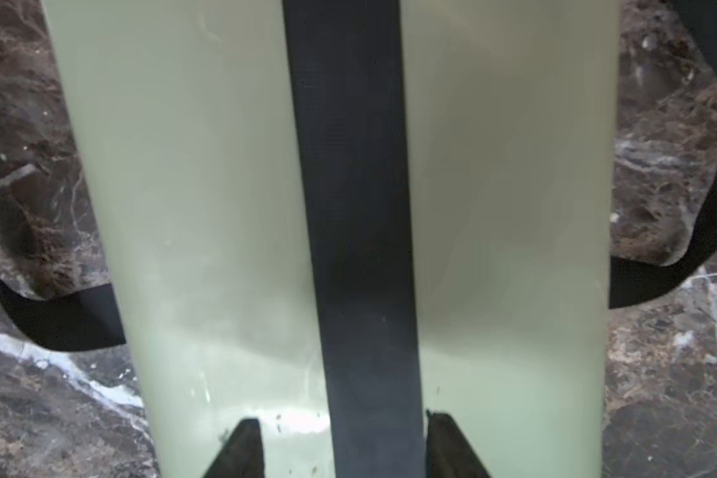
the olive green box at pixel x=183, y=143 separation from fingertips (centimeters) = 7.1
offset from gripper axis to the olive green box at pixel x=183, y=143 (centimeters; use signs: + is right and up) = -3.7, +5.3
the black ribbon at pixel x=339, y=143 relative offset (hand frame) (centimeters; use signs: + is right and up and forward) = -0.2, +5.3, +2.8
